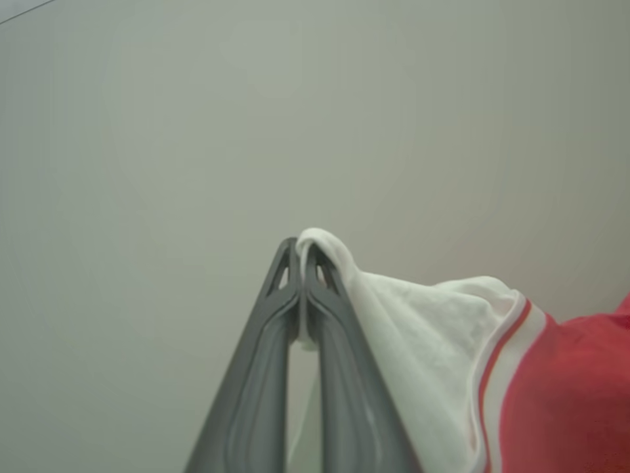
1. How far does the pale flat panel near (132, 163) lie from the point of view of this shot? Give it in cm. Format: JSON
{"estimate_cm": 29.6}
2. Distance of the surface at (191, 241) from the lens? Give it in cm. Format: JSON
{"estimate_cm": 30.0}
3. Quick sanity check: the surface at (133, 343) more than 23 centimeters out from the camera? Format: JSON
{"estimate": true}
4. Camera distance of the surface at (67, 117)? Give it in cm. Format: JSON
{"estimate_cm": 29.4}
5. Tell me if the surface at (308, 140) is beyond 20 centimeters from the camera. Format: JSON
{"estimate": true}
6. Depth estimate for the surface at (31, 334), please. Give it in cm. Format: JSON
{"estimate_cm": 31.3}
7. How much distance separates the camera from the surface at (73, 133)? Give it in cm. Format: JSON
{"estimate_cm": 29.5}
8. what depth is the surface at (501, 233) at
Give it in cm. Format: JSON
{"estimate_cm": 29.8}
